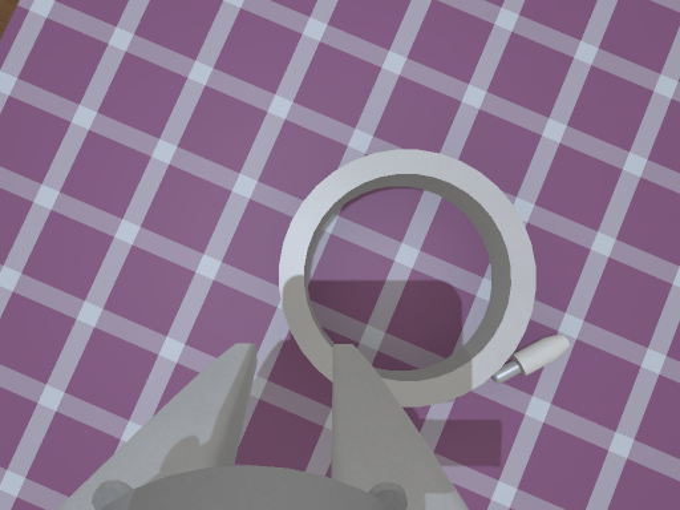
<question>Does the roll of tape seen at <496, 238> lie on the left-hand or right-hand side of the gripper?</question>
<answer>Right, that's it.</answer>
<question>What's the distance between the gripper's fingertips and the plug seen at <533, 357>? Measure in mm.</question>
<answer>My estimate: 112 mm.</answer>
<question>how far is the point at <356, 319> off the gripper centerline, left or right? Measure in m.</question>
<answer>Around 0.019 m right.</answer>
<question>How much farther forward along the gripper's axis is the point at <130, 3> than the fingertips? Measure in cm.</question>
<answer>Still 12.7 cm.</answer>
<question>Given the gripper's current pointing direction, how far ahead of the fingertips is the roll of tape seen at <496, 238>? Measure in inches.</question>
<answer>About 2.8 in along the axis.</answer>
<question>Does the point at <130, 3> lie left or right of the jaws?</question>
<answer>Left, as far as I can tell.</answer>
